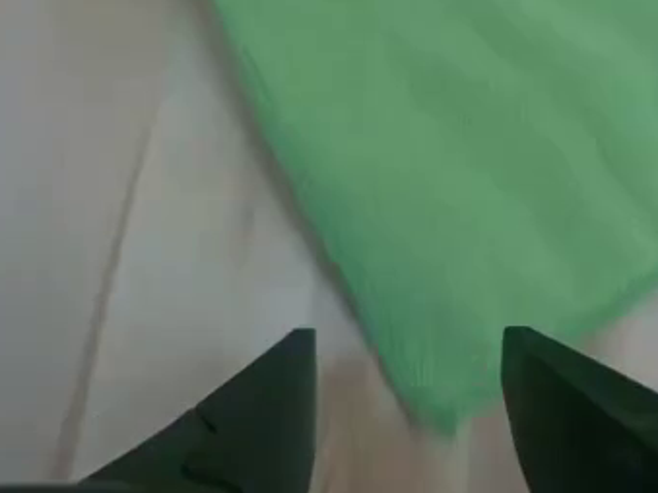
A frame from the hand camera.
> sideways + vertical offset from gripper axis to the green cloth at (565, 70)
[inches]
2.0 inches to the right, then 1.5 inches up
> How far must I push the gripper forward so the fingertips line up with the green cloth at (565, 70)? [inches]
3.6 inches
